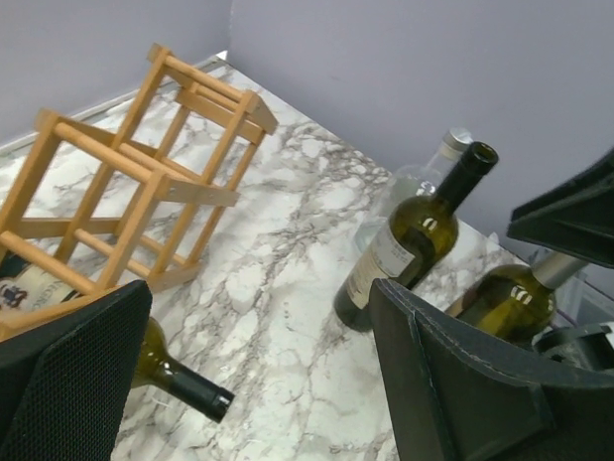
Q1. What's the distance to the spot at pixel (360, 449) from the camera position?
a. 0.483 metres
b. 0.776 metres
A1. a

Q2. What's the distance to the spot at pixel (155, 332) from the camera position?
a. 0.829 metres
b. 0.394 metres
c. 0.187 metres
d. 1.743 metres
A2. b

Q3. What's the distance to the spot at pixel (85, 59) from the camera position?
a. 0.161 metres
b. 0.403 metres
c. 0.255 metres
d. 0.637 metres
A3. d

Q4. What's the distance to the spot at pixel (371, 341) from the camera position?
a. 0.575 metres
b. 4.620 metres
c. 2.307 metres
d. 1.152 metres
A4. a

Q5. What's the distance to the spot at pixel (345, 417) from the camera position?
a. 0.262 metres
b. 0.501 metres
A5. b

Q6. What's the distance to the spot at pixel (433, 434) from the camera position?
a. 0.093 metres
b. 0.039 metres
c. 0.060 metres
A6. a

